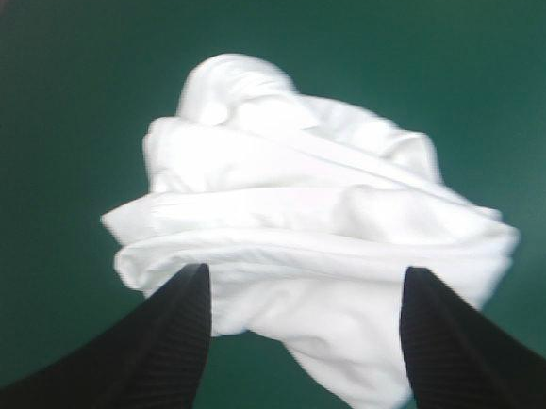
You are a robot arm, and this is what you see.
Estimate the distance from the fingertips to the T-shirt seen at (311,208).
Around 6.1 inches to the T-shirt seen at (311,208).
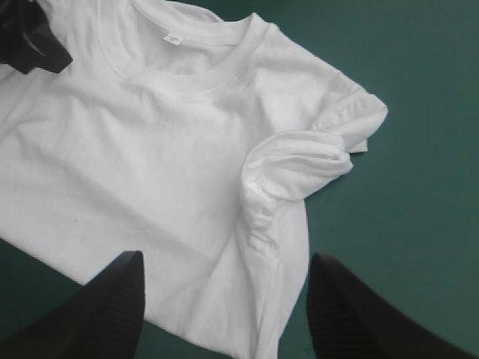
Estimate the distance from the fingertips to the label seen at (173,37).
Around 13.3 inches to the label seen at (173,37).
